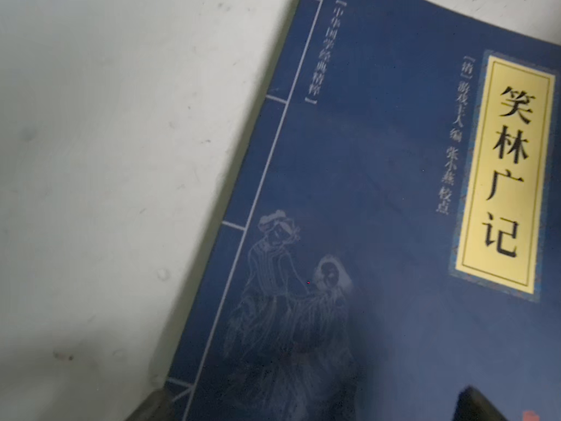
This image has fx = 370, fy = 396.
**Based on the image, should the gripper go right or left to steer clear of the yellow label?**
left

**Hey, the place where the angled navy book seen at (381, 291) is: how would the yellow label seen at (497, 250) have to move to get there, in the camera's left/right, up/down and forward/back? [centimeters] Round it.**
5 cm to the left, 1 cm down and 1 cm back

